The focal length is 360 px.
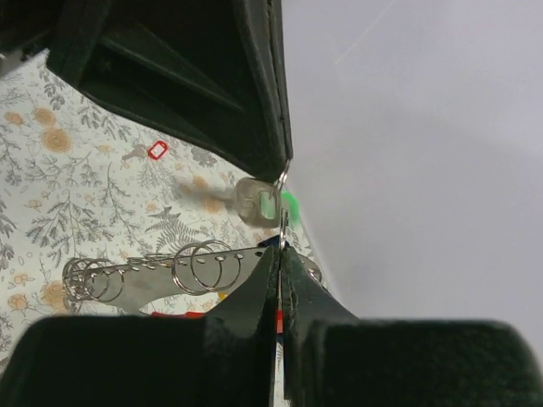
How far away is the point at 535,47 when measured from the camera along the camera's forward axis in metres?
0.55

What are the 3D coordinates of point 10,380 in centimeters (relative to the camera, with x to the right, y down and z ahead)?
(-2.2, 1.5, 3.2)

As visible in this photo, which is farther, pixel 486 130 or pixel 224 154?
pixel 486 130

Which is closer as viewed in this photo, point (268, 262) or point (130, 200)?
point (268, 262)

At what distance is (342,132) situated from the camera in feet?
2.55

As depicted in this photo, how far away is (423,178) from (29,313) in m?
0.65

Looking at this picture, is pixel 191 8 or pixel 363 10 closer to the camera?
pixel 191 8

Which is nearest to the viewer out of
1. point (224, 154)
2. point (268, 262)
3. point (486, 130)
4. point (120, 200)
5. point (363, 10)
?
point (268, 262)

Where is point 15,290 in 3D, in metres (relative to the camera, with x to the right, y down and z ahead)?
(-0.292, 0.100, 0.418)

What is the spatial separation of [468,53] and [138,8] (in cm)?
66.0

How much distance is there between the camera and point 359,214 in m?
0.77

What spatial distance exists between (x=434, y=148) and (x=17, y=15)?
67.5cm

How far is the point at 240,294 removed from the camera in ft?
0.30

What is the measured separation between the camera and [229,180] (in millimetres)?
739

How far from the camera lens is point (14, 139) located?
1.603 feet

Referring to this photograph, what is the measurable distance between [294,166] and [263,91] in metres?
0.76

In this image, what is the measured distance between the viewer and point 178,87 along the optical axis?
0.12 metres

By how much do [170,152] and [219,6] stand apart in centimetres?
59.4

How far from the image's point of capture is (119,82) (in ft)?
0.40

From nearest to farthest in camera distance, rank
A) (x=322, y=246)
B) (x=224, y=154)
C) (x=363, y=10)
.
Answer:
(x=224, y=154) → (x=363, y=10) → (x=322, y=246)

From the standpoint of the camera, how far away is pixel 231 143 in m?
0.14

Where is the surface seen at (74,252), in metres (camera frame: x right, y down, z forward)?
(-0.257, 0.064, 0.479)

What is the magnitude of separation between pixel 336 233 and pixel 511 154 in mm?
372
